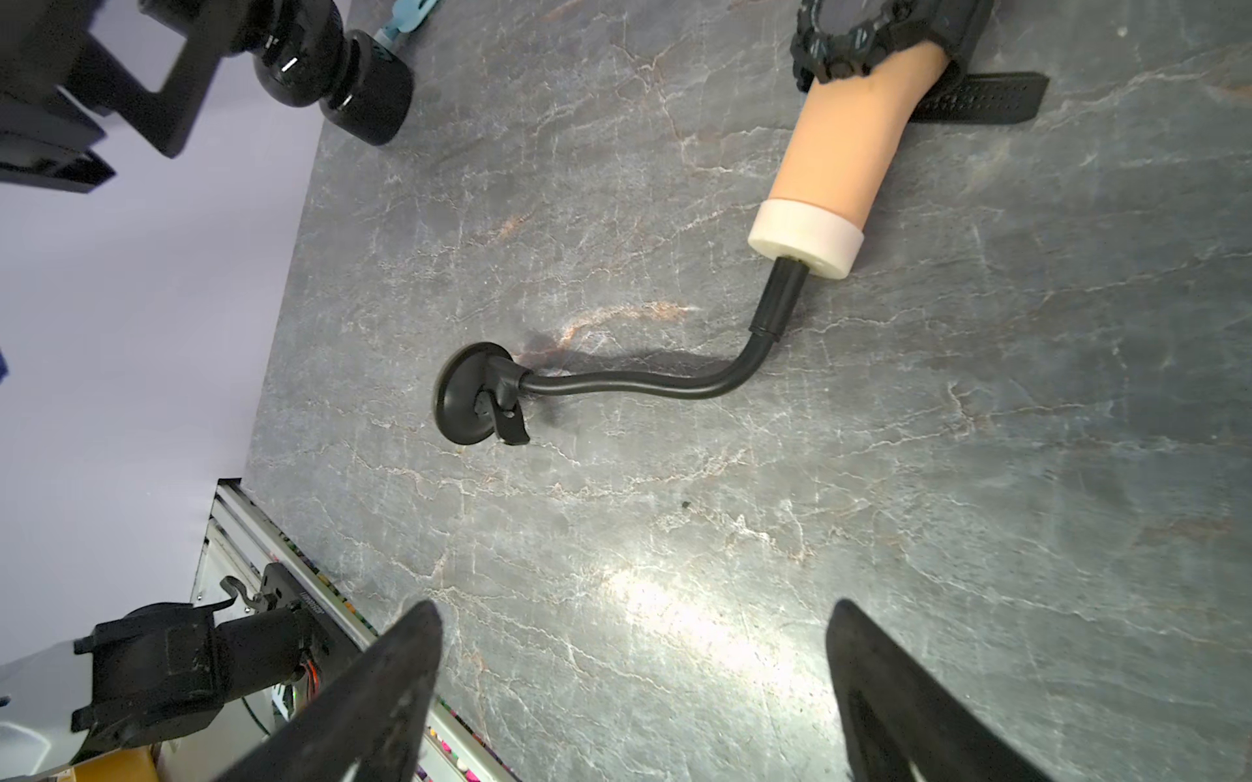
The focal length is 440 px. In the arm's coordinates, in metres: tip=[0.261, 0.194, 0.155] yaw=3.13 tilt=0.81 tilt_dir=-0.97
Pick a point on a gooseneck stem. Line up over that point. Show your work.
Gooseneck stem: at (645, 384)
Going straight down, the gripper lands at: (783, 538)
Gap right in the picture ≈ -0.067 m
Gap up in the picture ≈ 0.074 m
Picture right, in the arm's axes = (cos(yaw), sin(yaw)) = (cos(3.13), sin(3.13)) = (-1.000, 0.012)
Picture up, in the arm's axes = (-sin(yaw), cos(yaw)) = (-0.012, -1.000)
Move = gap right * picture right + gap up * picture up = -0.067 * (-1.000, 0.012) + 0.074 * (-0.012, -1.000) = (0.066, -0.075) m
New position = tip + move = (0.261, 0.194) + (0.066, -0.075) = (0.327, 0.119) m
Length of the move = sqrt(0.066^2 + (-0.075)^2) = 0.100 m
Lined up to begin with (within 0.02 m)? 0.100 >= 0.02, so no
